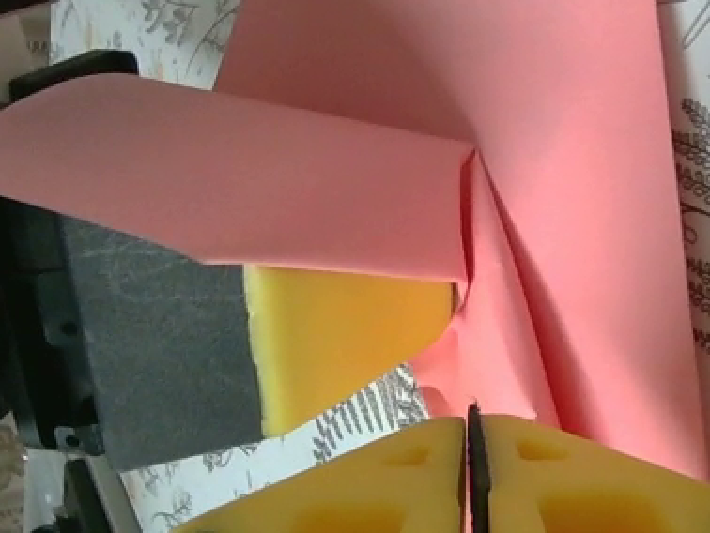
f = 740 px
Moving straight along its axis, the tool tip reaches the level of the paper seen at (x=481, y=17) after 6.5 cm.
